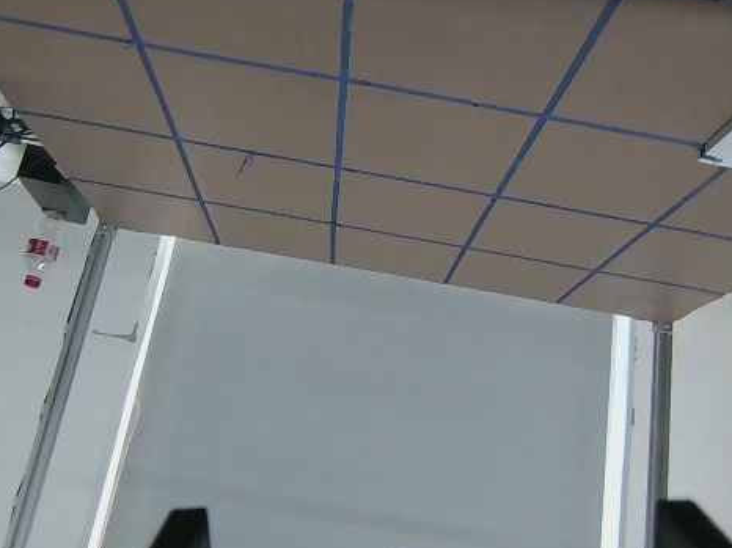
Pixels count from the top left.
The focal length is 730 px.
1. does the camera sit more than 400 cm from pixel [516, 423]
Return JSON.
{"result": false}
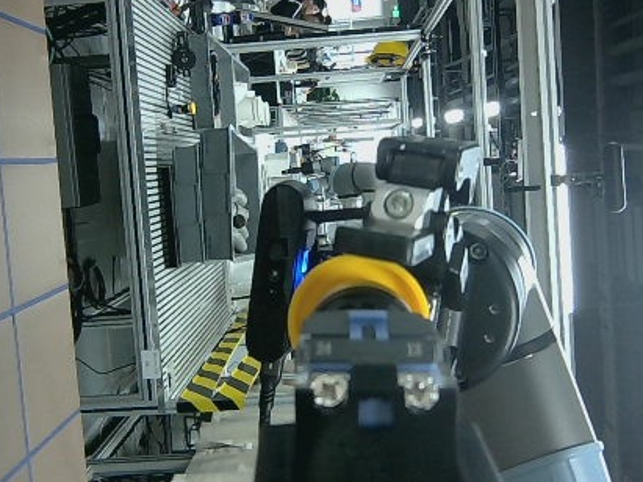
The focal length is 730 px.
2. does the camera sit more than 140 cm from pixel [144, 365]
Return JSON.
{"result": true}
